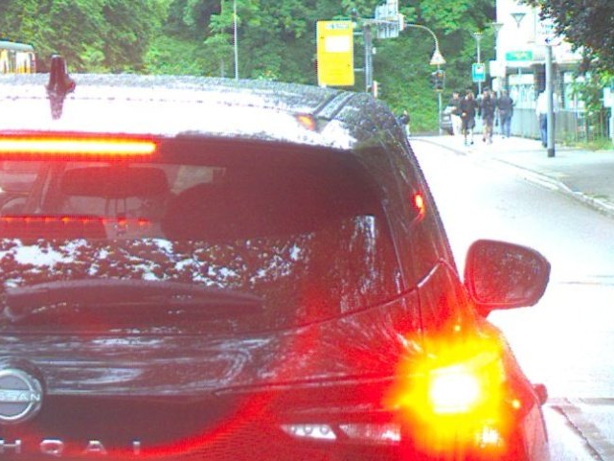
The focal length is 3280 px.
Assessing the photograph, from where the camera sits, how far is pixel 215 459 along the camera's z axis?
516 centimetres

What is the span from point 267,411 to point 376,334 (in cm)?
23

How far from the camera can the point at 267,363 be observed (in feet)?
17.1

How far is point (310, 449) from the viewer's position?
17.0 ft

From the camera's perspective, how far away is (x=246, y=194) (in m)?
5.31

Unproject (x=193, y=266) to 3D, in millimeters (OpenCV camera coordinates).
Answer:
(-179, 57, 5208)

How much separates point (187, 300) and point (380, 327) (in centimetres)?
31

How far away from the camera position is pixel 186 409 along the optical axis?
16.7ft

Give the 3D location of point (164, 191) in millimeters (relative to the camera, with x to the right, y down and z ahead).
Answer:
(-223, -61, 5149)

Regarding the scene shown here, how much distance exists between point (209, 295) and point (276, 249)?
0.30 meters

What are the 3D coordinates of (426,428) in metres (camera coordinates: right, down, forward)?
(0.19, 0.31, 5.21)

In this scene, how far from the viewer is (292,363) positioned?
5230mm

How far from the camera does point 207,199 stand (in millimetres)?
5256

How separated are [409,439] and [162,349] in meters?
0.42

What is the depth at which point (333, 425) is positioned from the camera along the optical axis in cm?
521

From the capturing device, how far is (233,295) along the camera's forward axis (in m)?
5.19
